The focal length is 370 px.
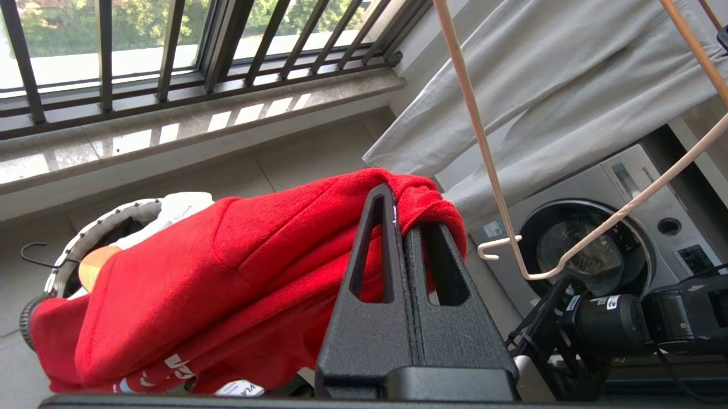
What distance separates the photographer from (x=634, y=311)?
502 millimetres

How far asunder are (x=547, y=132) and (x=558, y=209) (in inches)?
31.80

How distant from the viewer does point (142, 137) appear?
958 millimetres

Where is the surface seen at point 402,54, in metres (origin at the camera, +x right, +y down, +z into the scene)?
(0.160, -0.651, 1.548)

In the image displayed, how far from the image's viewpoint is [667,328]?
1.495 ft

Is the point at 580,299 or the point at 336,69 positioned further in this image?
the point at 336,69

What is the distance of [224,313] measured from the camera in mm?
139

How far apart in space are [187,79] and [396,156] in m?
0.620

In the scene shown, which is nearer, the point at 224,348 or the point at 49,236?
the point at 224,348

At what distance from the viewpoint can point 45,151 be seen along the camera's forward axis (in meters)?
0.831

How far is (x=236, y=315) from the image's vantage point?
0.136m

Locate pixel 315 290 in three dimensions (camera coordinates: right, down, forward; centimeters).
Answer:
(-1.7, 2.9, 12.9)

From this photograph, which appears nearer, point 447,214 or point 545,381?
point 447,214

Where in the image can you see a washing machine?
(597, 245)

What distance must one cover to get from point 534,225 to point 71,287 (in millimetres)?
1550

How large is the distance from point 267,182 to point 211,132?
38.7 cm

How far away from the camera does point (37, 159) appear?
2.690 ft

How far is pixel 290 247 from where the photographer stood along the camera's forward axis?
0.130 metres
